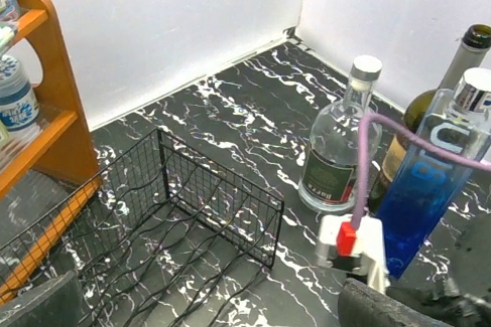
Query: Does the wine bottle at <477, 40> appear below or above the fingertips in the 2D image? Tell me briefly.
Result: The wine bottle at <477, 40> appears above the fingertips in the 2D image.
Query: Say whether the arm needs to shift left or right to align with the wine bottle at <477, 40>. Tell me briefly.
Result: Right, no doubt.
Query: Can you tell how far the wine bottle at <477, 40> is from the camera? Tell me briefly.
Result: It's about 43.7 cm away.
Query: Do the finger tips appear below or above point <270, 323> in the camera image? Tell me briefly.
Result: In the camera image, the finger tips are above point <270, 323>.
